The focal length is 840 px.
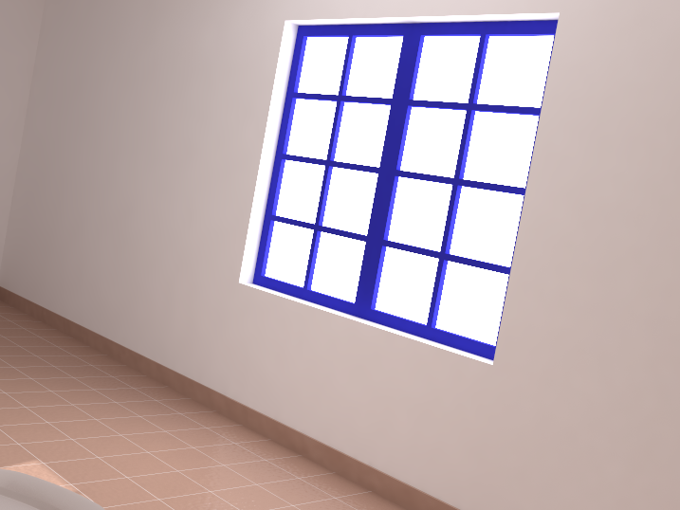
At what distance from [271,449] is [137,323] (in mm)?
1565

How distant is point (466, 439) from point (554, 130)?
1.30 m

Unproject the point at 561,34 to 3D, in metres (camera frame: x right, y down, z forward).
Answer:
(0.87, -0.87, 3.26)

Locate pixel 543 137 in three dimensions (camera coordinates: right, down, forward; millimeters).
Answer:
(807, -463, 3281)

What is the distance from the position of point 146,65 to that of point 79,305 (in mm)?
1685

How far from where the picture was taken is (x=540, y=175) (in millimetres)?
3281

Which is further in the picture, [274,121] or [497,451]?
[274,121]

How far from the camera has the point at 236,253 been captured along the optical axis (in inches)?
182

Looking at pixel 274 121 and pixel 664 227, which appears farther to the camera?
pixel 274 121

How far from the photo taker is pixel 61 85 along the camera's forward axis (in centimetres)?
630

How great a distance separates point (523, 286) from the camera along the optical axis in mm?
3298

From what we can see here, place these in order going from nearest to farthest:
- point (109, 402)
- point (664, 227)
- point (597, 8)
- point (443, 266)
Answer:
point (664, 227)
point (597, 8)
point (443, 266)
point (109, 402)

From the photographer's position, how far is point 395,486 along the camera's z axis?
3.67 metres

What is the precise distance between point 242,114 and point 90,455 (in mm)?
2012

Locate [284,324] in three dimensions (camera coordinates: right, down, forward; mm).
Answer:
(-283, 353, 4304)

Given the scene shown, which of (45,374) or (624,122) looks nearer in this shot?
(624,122)

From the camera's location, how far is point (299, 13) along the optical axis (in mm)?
4421

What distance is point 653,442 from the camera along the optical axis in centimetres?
287

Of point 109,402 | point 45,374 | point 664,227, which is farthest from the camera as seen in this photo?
point 45,374

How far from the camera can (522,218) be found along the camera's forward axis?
131 inches

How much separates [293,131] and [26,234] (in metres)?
2.85

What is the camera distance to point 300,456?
409 centimetres

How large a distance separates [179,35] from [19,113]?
6.85 ft
